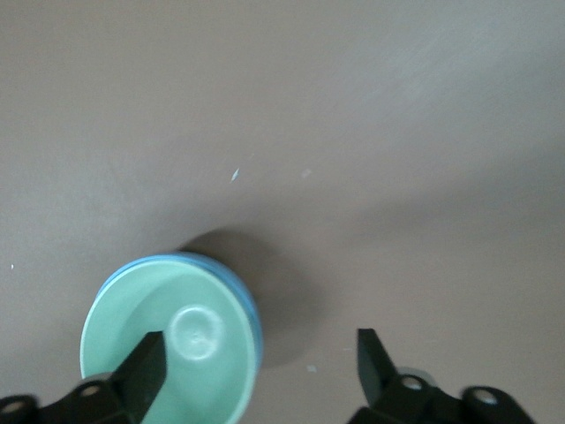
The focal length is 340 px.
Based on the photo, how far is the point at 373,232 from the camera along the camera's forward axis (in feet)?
0.912

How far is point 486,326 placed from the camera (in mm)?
280

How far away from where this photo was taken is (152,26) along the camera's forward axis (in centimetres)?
26.6

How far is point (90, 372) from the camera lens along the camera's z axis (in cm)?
24.4

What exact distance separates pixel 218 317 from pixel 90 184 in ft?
0.532

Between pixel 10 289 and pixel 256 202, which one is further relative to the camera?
pixel 10 289

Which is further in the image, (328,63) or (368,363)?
(328,63)

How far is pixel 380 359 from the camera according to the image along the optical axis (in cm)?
12.1

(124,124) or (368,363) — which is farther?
(124,124)

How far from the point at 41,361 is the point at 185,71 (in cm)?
31.7

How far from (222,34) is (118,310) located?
0.734 feet

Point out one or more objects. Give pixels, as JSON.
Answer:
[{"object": "blue bowl", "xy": [249, 299]}]

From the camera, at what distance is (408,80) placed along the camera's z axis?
0.253 meters

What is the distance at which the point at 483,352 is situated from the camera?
0.930ft

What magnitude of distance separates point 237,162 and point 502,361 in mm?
276

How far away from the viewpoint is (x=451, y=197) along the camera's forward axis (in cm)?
26.6

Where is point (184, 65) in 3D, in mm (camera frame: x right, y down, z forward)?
(-79, -117, 269)

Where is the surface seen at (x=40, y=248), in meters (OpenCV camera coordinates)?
(-0.229, 0.033, 0.317)
